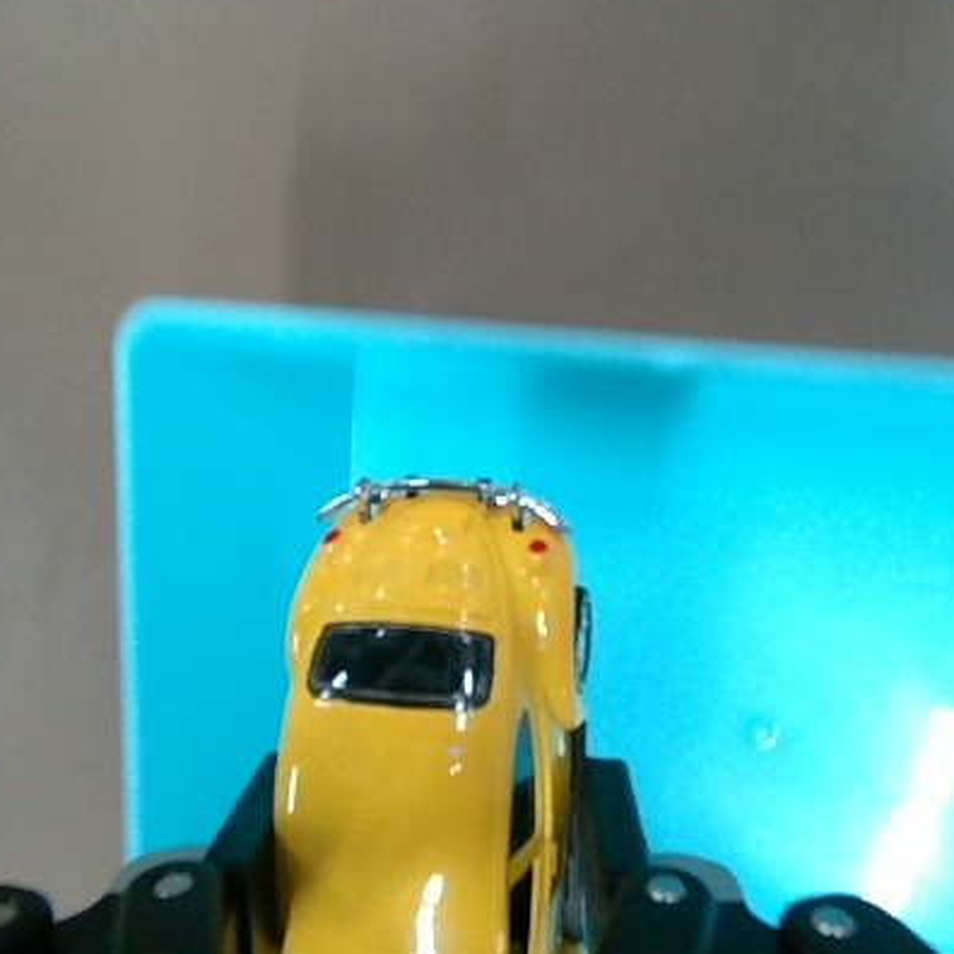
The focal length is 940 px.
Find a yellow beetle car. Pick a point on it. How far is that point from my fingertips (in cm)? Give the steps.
Where the fingertips would meet: at (450, 810), depth ≈ 16.4 cm
Yellow beetle car: at (439, 637), depth ≈ 12.7 cm
Forward = object depth − fingertip depth = 12.7 − 16.4 = -3.7 cm
Right of the fingertips ≈ 0.1 cm
Down from the fingertips ≈ -3.7 cm
Total distance = √(forward² + right² + down²) = √((-3.7)² + 0.1² + (-3.7)²) = 5.2 cm
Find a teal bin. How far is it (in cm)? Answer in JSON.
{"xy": [935, 654], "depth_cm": 26.9}
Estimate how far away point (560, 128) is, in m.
0.288
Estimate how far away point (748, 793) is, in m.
0.295
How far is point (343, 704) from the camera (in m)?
0.128
